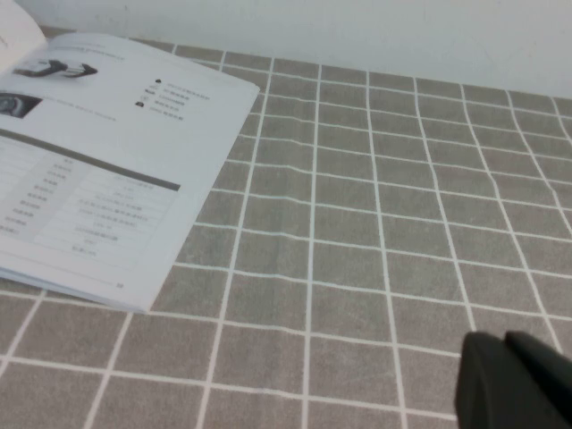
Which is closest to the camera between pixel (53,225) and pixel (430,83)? Pixel (53,225), it seems.
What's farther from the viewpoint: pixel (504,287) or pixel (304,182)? Pixel (304,182), by depth.
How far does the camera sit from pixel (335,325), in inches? The depth is 11.9 in.
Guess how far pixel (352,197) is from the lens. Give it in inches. Maybe 15.7 in.
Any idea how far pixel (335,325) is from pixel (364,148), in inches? roughly 7.9 in
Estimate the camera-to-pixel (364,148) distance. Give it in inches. I'd say 17.9 in.
